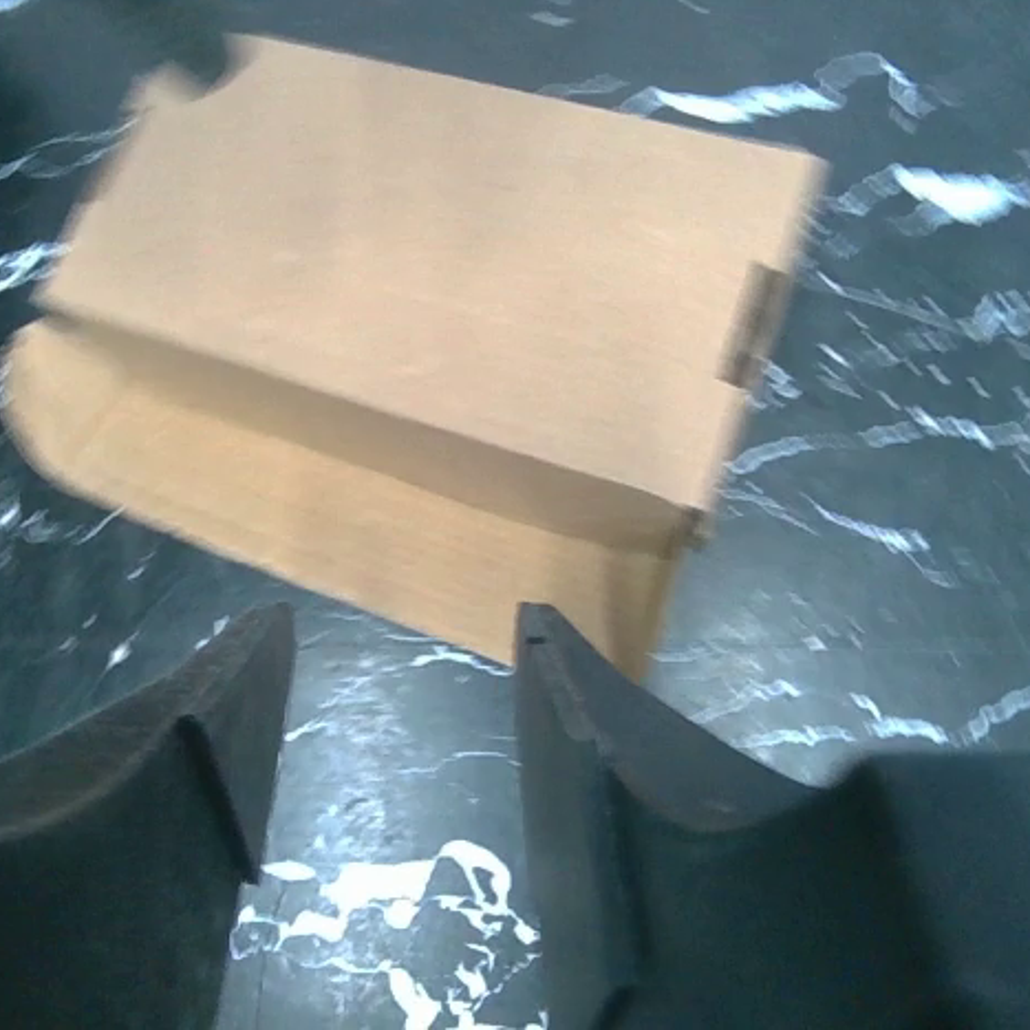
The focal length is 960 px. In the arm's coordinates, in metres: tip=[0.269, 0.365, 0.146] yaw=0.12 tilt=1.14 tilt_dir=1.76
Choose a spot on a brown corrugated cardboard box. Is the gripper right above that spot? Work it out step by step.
Brown corrugated cardboard box: pixel (415, 290)
Going straight down, the gripper lands at: (482, 684)
Gap right in the image ≈ -0.009 m
Gap up in the image ≈ 0.093 m
Image right, in the arm's axes = (cos(yaw), sin(yaw)) = (cos(0.12), sin(0.12)) = (0.993, 0.120)
Image up, in the arm's axes = (-sin(yaw), cos(yaw)) = (-0.120, 0.993)
Move = gap right × image right + gap up × image up = -0.009 × (0.993, 0.120) + 0.093 × (-0.120, 0.993) = (-0.020, 0.091) m
Target = tip + move = (0.269, 0.365) + (-0.020, 0.091) = (0.249, 0.456) m
Distance to move = √((-0.020)² + 0.091²) = 0.093 m
Lined up (within 0.02 m)? 0.093 ≥ 0.02, so no
